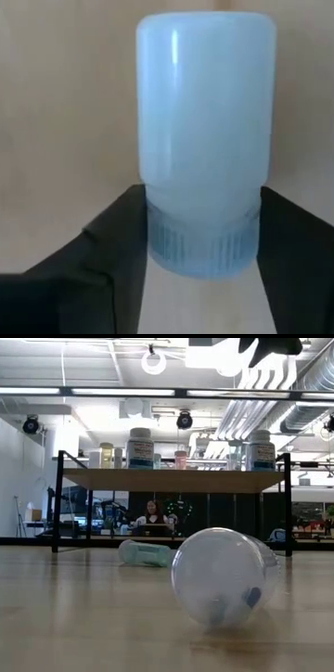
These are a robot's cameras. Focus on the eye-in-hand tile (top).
How wide should I open the fingers to get around the white bottle seen at (207,105)? [inches]
Answer: 1.3
Compute the depth of the white bottle seen at (207,105) in camera coordinates. [inches]
Answer: 3.2
Length of the white bottle seen at (207,105)? [inches]
Answer: 2.5
